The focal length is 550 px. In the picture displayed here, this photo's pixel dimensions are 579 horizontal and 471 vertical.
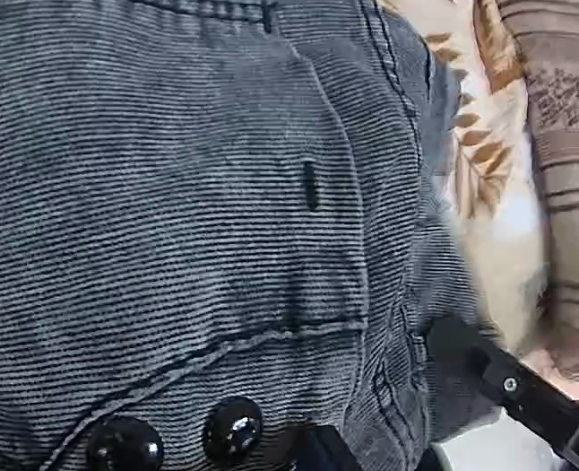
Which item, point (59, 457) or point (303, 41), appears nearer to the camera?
point (59, 457)

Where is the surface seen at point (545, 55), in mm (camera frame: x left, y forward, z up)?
(-259, 479, 174)

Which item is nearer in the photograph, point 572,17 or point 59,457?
point 59,457

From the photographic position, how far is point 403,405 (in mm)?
172

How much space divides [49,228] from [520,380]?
0.17 metres

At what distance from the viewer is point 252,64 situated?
129 mm

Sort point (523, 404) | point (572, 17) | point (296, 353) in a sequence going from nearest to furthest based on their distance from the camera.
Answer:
1. point (296, 353)
2. point (523, 404)
3. point (572, 17)

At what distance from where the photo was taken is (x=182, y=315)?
0.332ft

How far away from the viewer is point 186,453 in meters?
0.10

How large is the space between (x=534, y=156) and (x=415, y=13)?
0.19 meters

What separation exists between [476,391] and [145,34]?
166mm

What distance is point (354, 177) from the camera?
13.9 cm

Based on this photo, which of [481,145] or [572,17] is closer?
[481,145]

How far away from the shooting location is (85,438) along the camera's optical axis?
0.09 meters

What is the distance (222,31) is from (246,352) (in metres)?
0.07

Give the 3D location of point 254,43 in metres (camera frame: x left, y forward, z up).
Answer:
(0.007, 0.133, 0.048)

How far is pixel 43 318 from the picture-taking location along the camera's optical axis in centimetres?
9.0

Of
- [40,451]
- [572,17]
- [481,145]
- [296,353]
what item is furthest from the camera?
[572,17]

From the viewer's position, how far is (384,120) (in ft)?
0.52

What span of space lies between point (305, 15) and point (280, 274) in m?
0.08

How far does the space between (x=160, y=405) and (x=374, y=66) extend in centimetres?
11.8

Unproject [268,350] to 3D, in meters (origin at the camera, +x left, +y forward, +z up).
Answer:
(0.004, 0.114, -0.024)

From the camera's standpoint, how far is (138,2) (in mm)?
113
